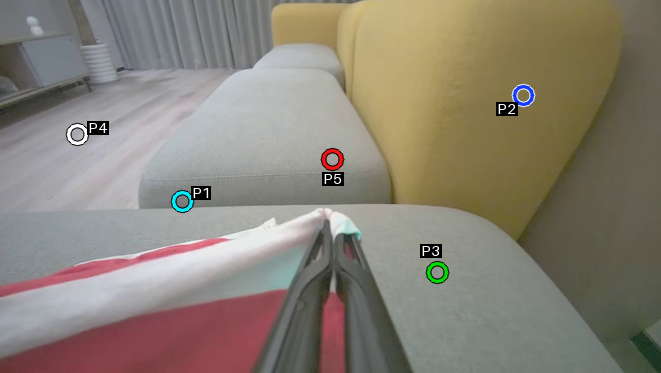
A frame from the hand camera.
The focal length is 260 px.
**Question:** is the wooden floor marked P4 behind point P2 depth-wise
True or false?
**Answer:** True.

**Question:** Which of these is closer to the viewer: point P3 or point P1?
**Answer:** point P3

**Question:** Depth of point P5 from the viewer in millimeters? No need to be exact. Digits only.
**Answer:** 578

